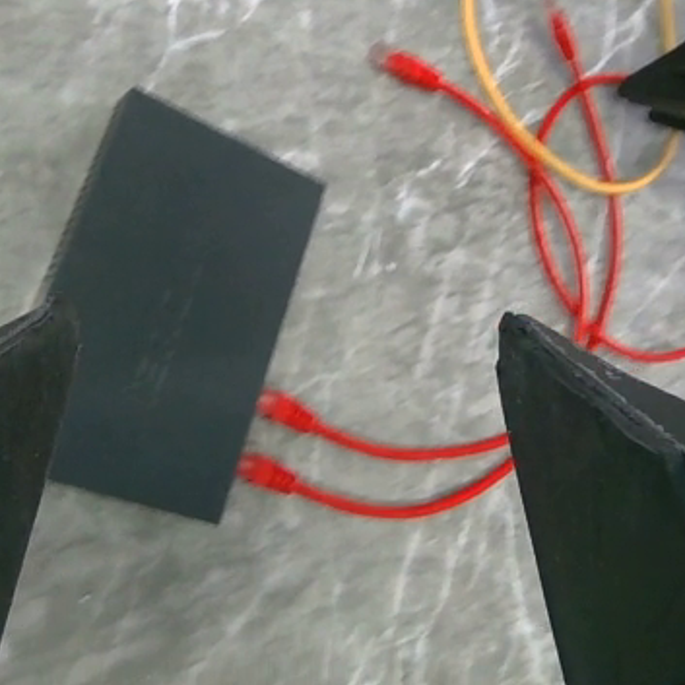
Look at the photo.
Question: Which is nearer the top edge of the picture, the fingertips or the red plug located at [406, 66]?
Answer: The red plug located at [406, 66].

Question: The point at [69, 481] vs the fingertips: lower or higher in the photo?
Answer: Lower.

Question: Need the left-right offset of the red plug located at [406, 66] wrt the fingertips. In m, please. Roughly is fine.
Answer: Right 0.05 m.

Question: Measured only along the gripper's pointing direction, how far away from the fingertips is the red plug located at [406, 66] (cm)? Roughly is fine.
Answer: 25 cm.

